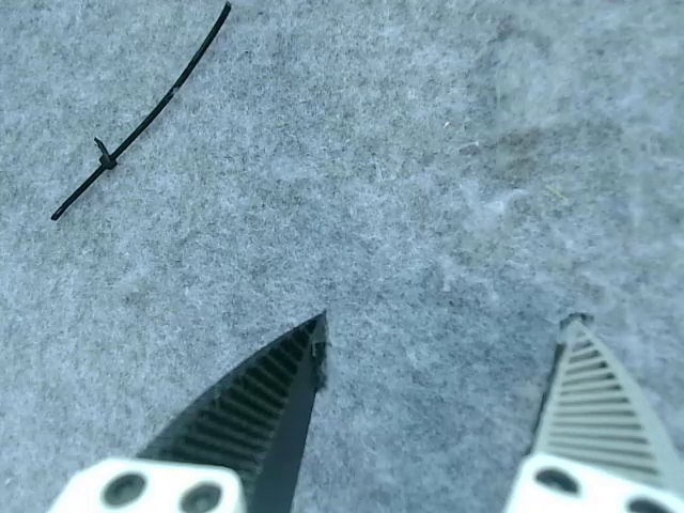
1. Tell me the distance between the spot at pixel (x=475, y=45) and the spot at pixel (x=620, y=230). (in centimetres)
roughly 6.6cm
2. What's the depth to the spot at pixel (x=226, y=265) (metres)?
roughly 0.166m
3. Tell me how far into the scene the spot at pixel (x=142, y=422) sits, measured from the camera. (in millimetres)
roughly 169mm
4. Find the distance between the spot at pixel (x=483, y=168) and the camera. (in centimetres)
roughly 13.6cm
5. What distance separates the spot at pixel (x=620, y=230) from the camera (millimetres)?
roughly 122mm
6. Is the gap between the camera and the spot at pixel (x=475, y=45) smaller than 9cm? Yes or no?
no
